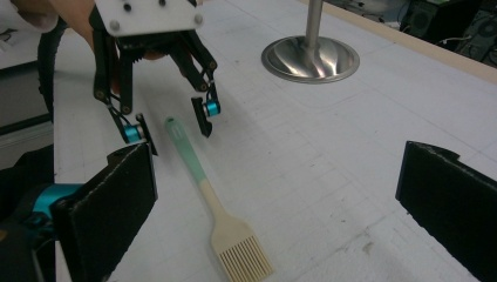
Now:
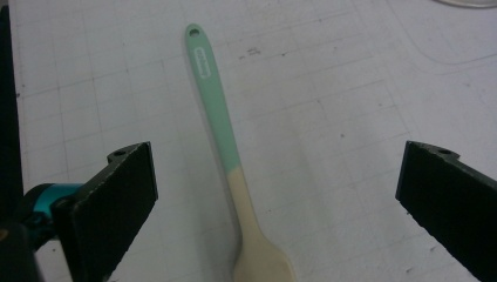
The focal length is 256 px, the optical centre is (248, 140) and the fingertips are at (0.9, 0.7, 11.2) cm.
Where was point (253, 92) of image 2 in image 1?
[210, 142]
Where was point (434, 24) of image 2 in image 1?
[309, 92]
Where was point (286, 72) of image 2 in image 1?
[229, 129]
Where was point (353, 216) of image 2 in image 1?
[287, 193]
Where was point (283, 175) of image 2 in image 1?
[236, 180]
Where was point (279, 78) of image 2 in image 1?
[225, 132]
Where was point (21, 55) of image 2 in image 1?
[60, 153]
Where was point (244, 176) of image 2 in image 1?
[210, 184]
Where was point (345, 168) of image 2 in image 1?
[275, 168]
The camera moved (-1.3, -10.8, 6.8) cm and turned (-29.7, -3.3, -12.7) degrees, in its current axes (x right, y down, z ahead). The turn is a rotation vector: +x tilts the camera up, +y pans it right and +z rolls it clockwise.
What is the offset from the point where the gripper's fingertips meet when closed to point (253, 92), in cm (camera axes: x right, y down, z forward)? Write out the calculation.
Same point in image 1: (210, 142)
Lens distortion: small
With the camera's turn undone = (210, 142) rotated by (29.7, 3.3, 12.7) degrees = (238, -10)
Parallax in y = -10 − 92 = -102 px
Pixels from centre = -10 − 140 = -150 px
Depth = (focal length × move down − pixels from centre × move ahead) ÷ parallax = (256 × (-10.8) − (-150) × 6.8) ÷ (-102) = (-2764.8 − (-1020)) ÷ (-102) = -1744.8 ÷ (-102) = 17.1 cm
Right of the camera = (x − centre x) × depth ÷ focal length = (253 − 248) × 17.1 ÷ 256 = 0.3 cm
Down from the camera = (y − centre y) × depth ÷ focal length = (92 − 140) × 17.1 ÷ 256 = -3.2 cm
From the fingertips = (right, down, depth) − fingertips = (0.3, -3.2, 17.1) − (0.9, 0.7, 11.2) = (-0.6, -3.9, 5.9) cm
Is that point where the fingertips would close? no
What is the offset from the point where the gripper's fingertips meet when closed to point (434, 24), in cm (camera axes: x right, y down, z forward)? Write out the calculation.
Same point in image 1: (309, 92)
Lens distortion: small
With the camera's turn undone = (309, 92) rotated by (29.7, 3.3, 12.7) degrees = (373, -55)
Parallax in y = -55 − 24 = -79 px
Pixels from centre = -55 − 140 = -195 px
Depth = (focal length × move down − pixels from centre × move ahead) ÷ parallax = (256 × (-10.8) − (-195) × 6.8) ÷ (-79) = (-2764.8 − (-1326)) ÷ (-79) = -1438.8 ÷ (-79) = 18.2 cm
Right of the camera ≈ 13.4 cm
Down from the camera ≈ -8.3 cm
From the fingertips = (right, down, depth) − fingertips = (13.4, -8.3, 18.2) − (0.9, 0.7, 11.2) = (12.5, -9.0, 7.0) cm
Is that point where the fingertips would close? no
